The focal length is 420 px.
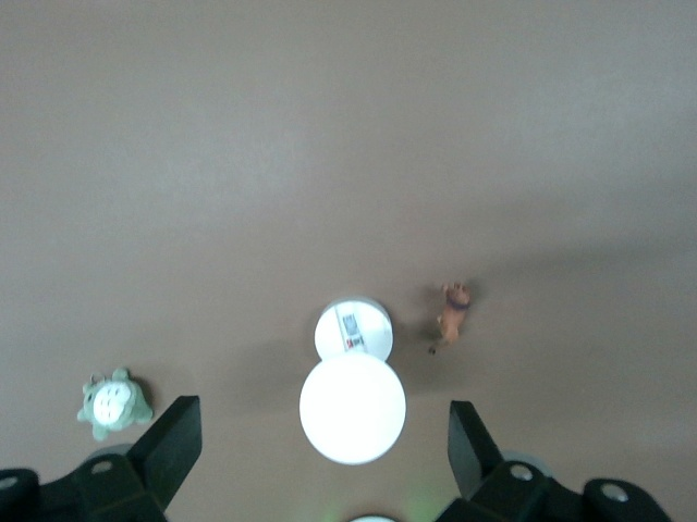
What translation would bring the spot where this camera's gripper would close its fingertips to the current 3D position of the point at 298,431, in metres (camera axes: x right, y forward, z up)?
(-0.079, 0.543, -0.216)

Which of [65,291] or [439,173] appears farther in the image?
[65,291]

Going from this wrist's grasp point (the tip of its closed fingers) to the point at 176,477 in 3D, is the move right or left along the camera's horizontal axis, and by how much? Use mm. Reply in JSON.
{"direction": "left", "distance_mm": 45}

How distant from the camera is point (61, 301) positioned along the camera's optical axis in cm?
67.8

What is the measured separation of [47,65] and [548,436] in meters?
0.96

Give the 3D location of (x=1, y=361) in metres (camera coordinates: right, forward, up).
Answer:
(-0.588, 0.703, -0.161)

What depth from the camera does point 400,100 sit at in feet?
1.96

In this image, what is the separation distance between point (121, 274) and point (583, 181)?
2.353 feet

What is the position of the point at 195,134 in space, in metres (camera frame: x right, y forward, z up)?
(-0.230, 0.619, 0.194)

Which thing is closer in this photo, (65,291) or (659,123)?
(659,123)

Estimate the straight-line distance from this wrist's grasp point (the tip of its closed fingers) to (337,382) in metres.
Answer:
0.31

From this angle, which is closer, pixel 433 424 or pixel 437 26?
pixel 437 26

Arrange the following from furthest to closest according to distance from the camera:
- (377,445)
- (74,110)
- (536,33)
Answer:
(74,110)
(536,33)
(377,445)

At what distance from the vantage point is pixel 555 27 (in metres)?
0.57

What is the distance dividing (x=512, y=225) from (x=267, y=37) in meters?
0.44

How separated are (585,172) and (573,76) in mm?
134

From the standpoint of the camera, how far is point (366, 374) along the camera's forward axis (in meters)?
0.47

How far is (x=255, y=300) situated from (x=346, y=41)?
403 millimetres

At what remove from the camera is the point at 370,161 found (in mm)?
616

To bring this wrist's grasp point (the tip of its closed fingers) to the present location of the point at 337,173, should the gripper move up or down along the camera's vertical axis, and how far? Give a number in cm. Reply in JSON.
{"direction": "up", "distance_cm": 19.8}

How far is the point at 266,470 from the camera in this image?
72.5cm

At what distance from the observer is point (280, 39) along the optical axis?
58.8cm

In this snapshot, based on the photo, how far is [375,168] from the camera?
618mm

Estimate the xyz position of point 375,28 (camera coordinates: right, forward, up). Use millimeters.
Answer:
(32, 580, 328)

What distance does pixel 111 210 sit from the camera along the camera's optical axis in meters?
0.65

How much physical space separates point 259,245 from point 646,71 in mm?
600

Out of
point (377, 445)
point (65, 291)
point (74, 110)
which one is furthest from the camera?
point (65, 291)
